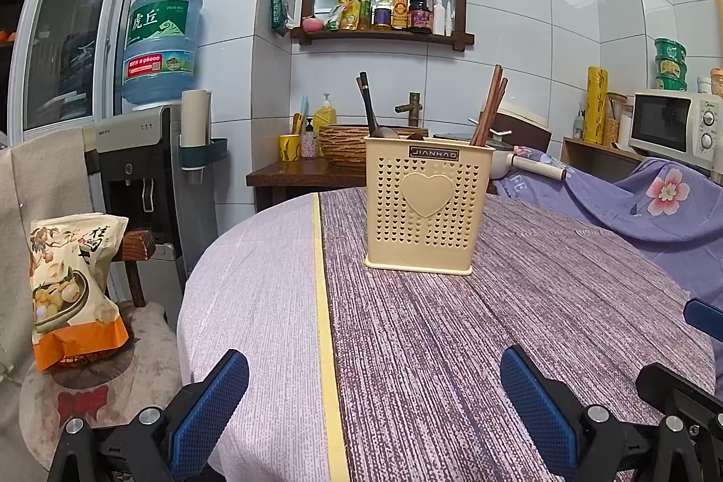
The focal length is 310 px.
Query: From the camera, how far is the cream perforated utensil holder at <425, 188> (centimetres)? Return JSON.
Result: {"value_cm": 33.2}
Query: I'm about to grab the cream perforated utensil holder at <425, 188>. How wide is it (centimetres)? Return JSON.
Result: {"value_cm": 13.0}
